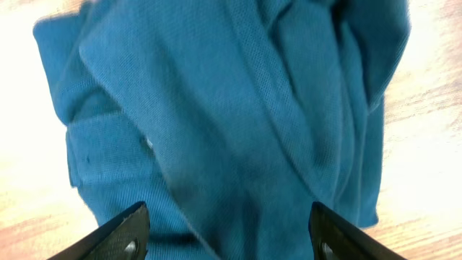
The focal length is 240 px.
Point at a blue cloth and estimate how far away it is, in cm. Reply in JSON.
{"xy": [217, 94], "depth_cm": 13.0}
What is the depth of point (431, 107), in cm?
19.6
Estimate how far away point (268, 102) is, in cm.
13.7
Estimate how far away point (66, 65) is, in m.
0.130
